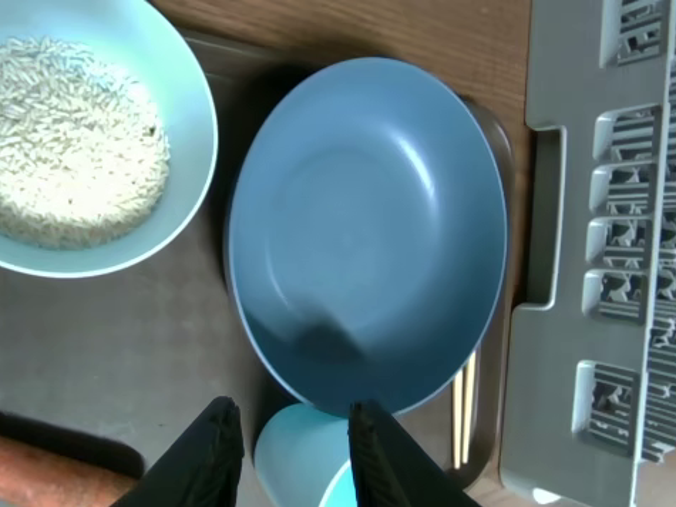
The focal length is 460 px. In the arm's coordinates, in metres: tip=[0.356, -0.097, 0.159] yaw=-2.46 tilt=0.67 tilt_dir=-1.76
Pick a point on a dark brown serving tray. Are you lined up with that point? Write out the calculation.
Dark brown serving tray: pixel (103, 355)
Where the gripper would land if lowered straight down: (121, 310)
Offset right in the picture ≈ -0.009 m
Offset up in the picture ≈ -0.022 m
Picture right, in the arm's axes = (cos(yaw), sin(yaw)) = (cos(-2.46), sin(-2.46)) = (-0.777, -0.630)
Picture up, in the arm's axes = (-sin(yaw), cos(yaw)) = (0.630, -0.777)
Move = offset right × picture right + offset up × picture up = -0.009 × (-0.777, -0.630) + (-0.022) × (0.630, -0.777) = (-0.007, 0.023) m
Target = tip + move = (0.356, -0.097) + (-0.007, 0.023) = (0.349, -0.074) m
Length of the move = √((-0.007)² + 0.023²) = 0.024 m
Lined up (within 0.02 m)? 0.024 ≥ 0.02, so no
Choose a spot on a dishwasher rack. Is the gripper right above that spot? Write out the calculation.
Dishwasher rack: pixel (624, 379)
Where the gripper would land if lowered straight down: (121, 310)
Offset right in the picture ≈ 0.329 m
Offset up in the picture ≈ -0.064 m
Picture right, in the arm's axes = (cos(yaw), sin(yaw)) = (cos(-2.46), sin(-2.46)) = (-0.777, -0.630)
Picture up, in the arm's axes = (-sin(yaw), cos(yaw)) = (0.630, -0.777)
Move = offset right × picture right + offset up × picture up = 0.329 × (-0.777, -0.630) + (-0.064) × (0.630, -0.777) = (-0.296, -0.158) m
Target = tip + move = (0.356, -0.097) + (-0.296, -0.158) = (0.060, -0.255) m
Length of the move = √((-0.296)² + (-0.158)²) = 0.336 m
Lined up (within 0.02 m)? 0.336 ≥ 0.02, so no
